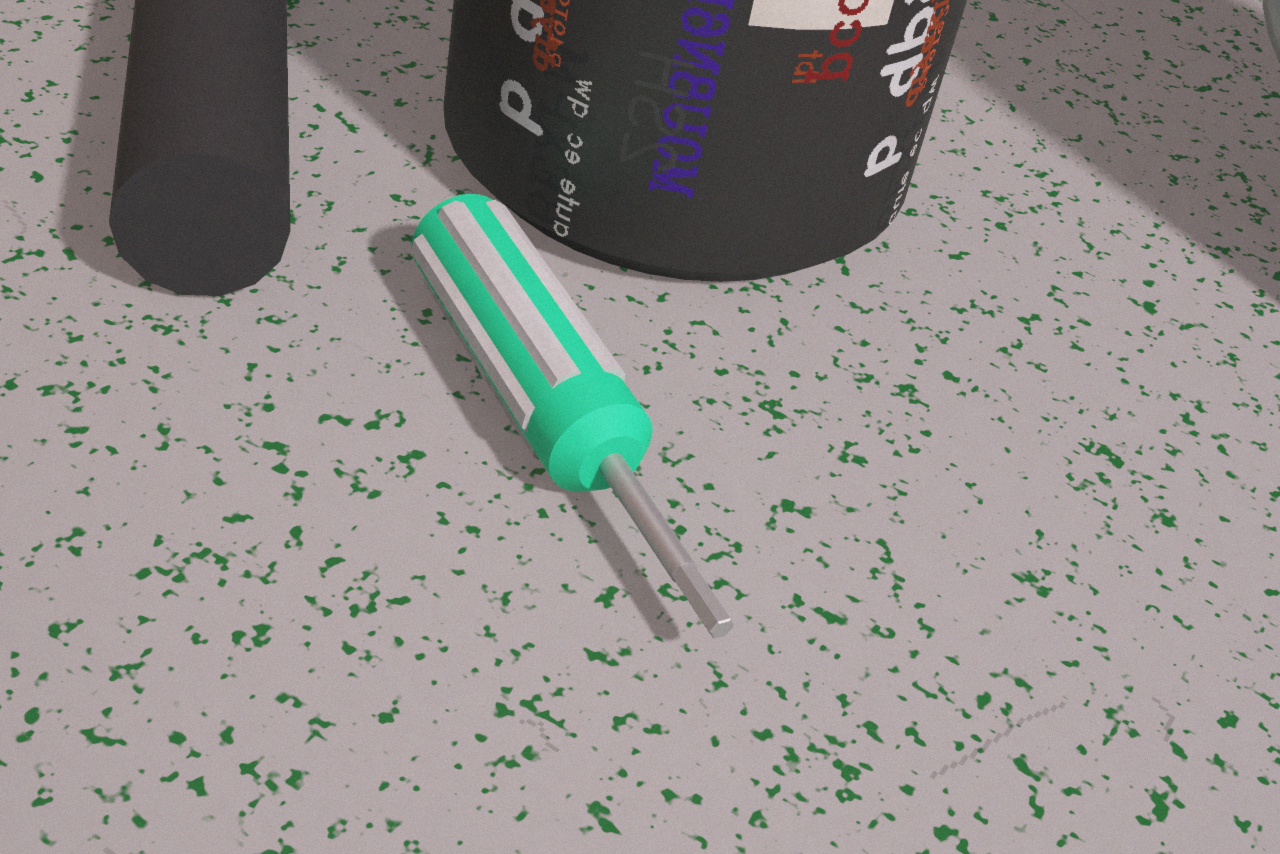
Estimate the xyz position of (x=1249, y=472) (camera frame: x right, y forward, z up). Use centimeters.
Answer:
(9.3, 26.0, -0.7)

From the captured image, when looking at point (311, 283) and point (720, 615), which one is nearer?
point (720, 615)

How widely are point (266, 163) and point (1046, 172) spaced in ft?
0.495

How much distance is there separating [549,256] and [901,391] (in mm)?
60

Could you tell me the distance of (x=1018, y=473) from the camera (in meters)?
0.251

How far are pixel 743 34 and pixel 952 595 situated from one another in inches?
3.27

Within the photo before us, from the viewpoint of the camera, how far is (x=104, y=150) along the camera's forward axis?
0.903 ft

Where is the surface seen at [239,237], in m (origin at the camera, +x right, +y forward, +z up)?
(-0.057, 0.244, 0.027)

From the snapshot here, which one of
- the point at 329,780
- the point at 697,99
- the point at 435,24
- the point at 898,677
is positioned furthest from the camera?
the point at 435,24

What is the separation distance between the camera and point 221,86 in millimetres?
248

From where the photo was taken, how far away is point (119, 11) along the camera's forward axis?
1.013 ft

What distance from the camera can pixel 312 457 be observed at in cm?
22.9

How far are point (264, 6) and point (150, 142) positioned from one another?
47mm

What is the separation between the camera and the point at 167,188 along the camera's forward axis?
0.237m

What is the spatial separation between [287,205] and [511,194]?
0.039m

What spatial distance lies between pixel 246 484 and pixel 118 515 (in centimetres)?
1.7

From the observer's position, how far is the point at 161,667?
0.652 feet

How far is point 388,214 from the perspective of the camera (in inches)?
10.81

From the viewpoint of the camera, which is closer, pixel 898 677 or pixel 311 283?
pixel 898 677

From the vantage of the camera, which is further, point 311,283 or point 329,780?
point 311,283

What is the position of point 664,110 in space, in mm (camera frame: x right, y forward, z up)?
(4, 248, 46)

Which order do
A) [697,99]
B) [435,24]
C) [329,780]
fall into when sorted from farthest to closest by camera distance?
[435,24] > [697,99] > [329,780]

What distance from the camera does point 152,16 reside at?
266 mm
